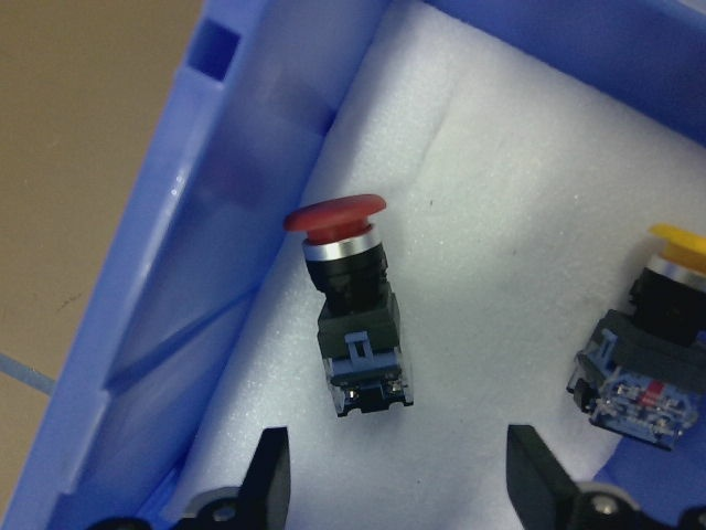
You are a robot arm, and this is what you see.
To line up on the yellow button at (655, 341), the camera view shows the gripper should go up.
With respect to the gripper tips, the lateral displacement of the yellow button at (655, 341) is 9.5 cm right.
Depth-wise, along the approach, the yellow button at (655, 341) lies in front of the fingers by 2.4 cm.
